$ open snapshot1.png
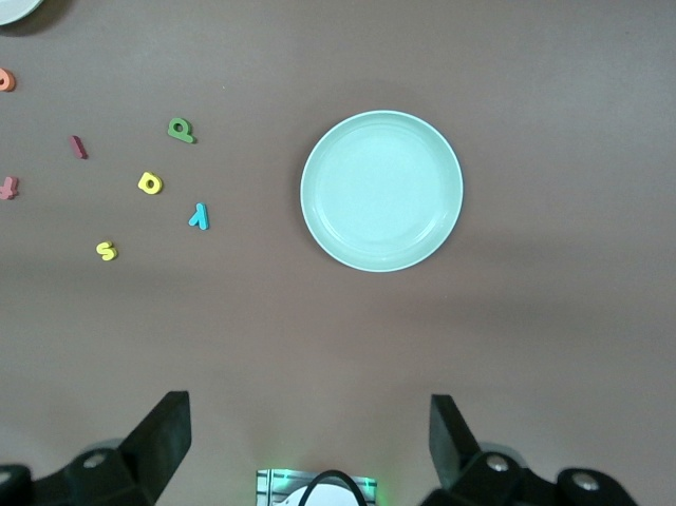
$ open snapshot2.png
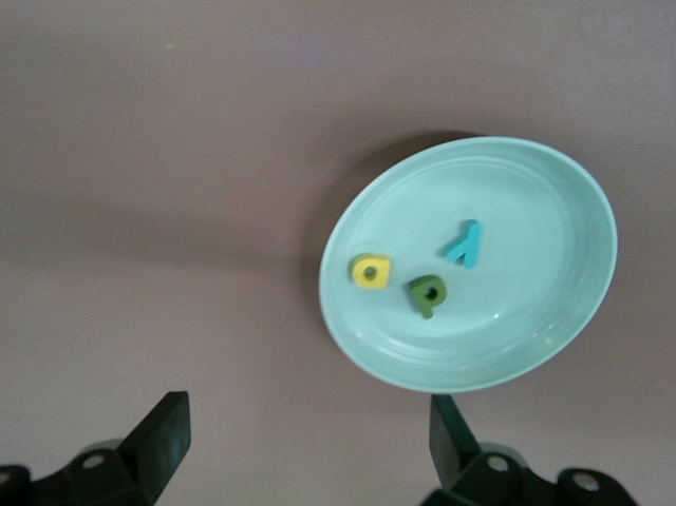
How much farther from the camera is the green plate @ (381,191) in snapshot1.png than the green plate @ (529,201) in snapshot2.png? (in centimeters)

25.2 cm.

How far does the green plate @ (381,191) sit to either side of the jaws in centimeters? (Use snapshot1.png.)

Right 6.7 cm.

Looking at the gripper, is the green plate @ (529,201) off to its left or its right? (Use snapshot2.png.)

Right.

